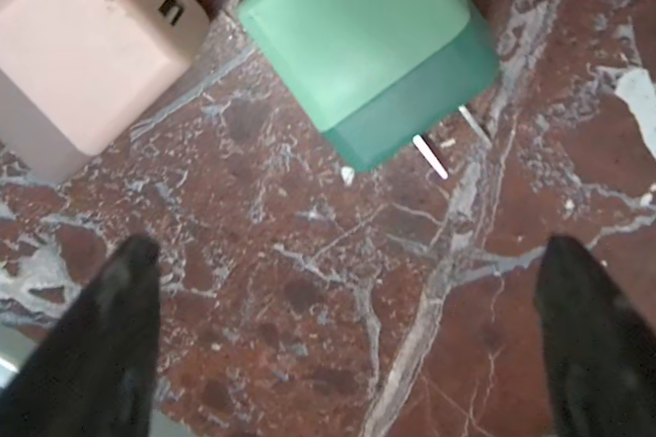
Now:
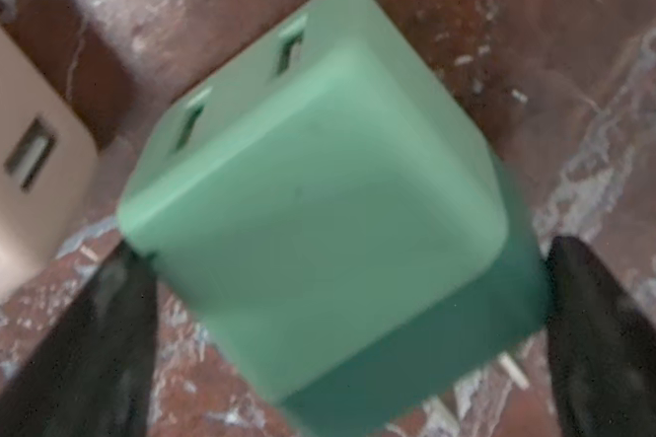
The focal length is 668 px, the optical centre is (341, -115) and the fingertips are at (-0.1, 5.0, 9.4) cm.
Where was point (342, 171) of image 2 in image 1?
out of view
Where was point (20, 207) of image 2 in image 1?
[170, 32]
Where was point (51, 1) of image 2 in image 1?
out of view
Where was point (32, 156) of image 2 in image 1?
[172, 13]
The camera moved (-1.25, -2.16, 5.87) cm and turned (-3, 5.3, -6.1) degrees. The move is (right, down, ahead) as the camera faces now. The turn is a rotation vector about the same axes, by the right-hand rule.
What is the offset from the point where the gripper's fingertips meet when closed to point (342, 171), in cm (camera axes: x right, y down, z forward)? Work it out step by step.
Match in image 1: out of view, so can't triangulate
Estimated depth ≈ 7.3 cm
Right of the camera ≈ 0.0 cm
Down from the camera ≈ 2.9 cm
Offset = (right, down, depth) - fingertips = (0.0, 2.9, 7.3) - (-0.1, 5.0, 9.4) = (0.1, -2.1, -2.1) cm
Between the fingers? no
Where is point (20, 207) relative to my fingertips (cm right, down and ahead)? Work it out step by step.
Match in image 1: (170, 32)
Lens distortion: small
Corrected for the turn = (170, 32) rotated by (3, -5.3, 6.1) degrees = (91, -23)
Shift in y = -23 - 207 = -230 px
Pixels from centre = -23 - (-115) = 92 px
Depth = (focal length × move down - pixels from centre × move ahead) / shift = (668 × (-2.16) - 92 × 5.87) / (-230) = (-1442.88 - 540.04) / (-230) = -1982.92 / (-230) = 8.6 cm
Right of the camera ≈ -4.1 cm
Down from the camera ≈ 3.9 cm
Offset = (right, down, depth) - fingertips = (-4.1, 3.9, 8.6) - (-0.1, 5.0, 9.4) = (-4.0, -1.1, -0.8) cm
Between the fingers? maybe
